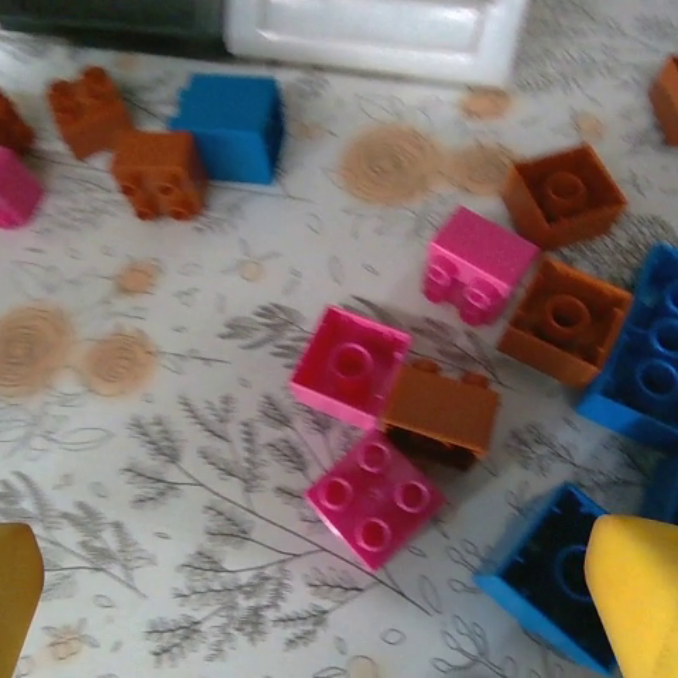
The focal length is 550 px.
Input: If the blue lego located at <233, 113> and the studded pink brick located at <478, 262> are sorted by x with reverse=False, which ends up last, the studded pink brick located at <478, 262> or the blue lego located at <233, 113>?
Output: the studded pink brick
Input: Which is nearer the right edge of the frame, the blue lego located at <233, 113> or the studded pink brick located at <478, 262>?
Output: the studded pink brick
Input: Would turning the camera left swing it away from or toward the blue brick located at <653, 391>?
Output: away from
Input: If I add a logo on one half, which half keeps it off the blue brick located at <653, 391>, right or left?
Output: left
